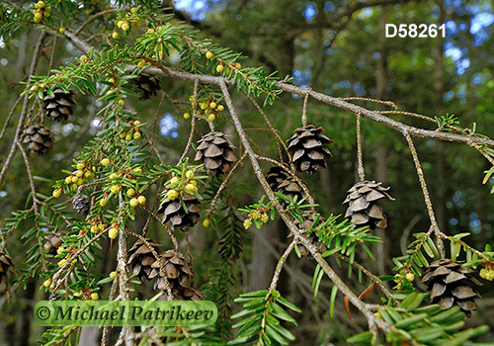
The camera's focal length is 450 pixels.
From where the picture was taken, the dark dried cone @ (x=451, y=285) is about 14.2 cm away.
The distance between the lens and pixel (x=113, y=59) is 17.0 cm.
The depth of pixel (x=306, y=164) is 16.2 cm.
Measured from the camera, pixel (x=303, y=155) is 16.3 cm away.
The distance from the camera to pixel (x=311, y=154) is 16.1 cm.
